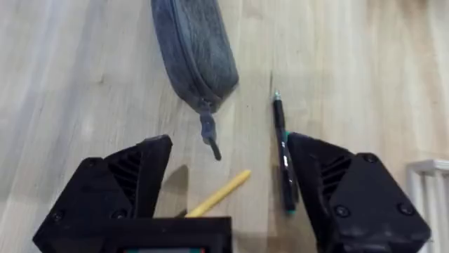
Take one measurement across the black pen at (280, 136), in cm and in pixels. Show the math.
True size: about 14.0 cm
Edge pixels: (274, 94), (293, 212)
Apparent size = sqrt((293 - 274)^2 + (212 - 94)^2) = 120 px
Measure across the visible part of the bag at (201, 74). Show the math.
True size: about 7.7 cm
Edge pixels: (171, 84), (235, 65)
Apparent size = sqrt((235 - 171)^2 + (84 - 65)^2) = 67 px
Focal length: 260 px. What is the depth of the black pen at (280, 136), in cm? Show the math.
Depth = focal length * true size / apparent size = 260 * 14.0 / 120 = 30.3 cm
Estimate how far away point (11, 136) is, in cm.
29.4
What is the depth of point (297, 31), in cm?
35.1
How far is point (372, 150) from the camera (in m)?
0.311
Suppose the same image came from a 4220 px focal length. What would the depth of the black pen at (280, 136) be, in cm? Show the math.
Depth = focal length * true size / apparent size = 4220 * 14.0 / 120 = 492.3 cm
